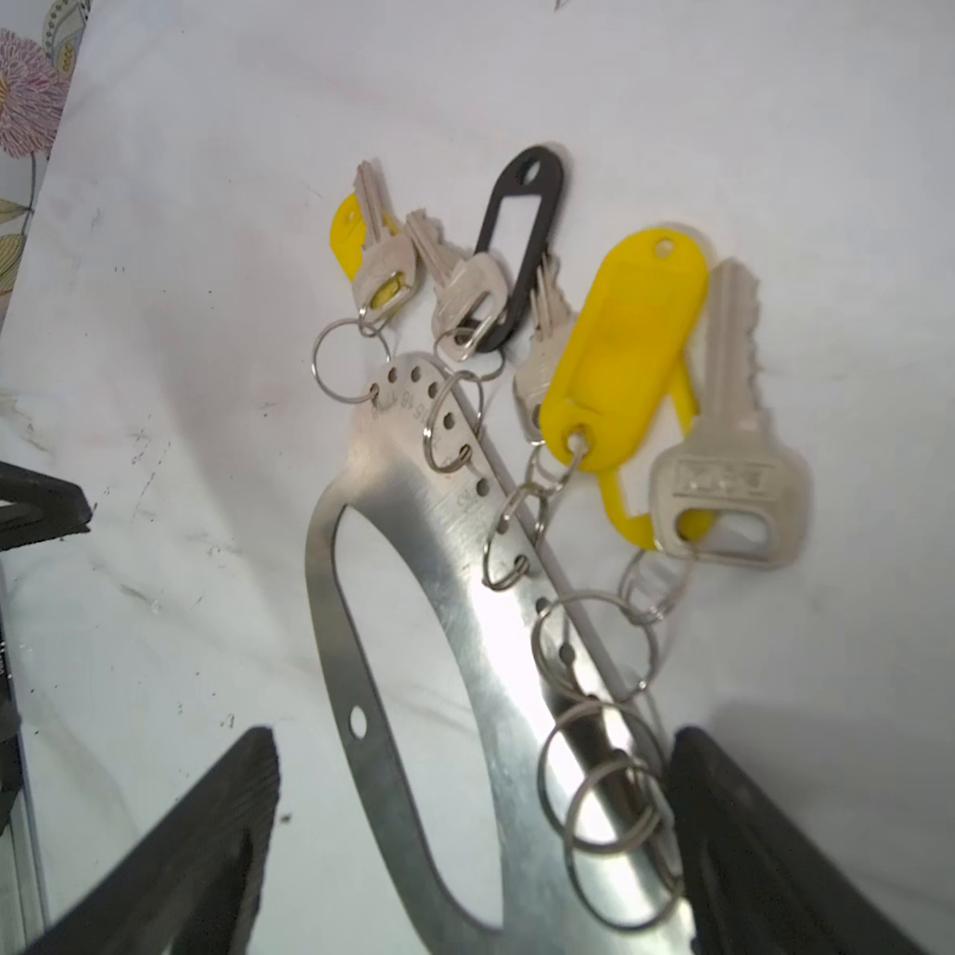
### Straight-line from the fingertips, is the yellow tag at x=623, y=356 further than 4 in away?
No

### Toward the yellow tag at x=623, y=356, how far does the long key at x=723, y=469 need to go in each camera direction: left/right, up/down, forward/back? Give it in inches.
0.6 to the left, 0.9 up and 0.4 forward

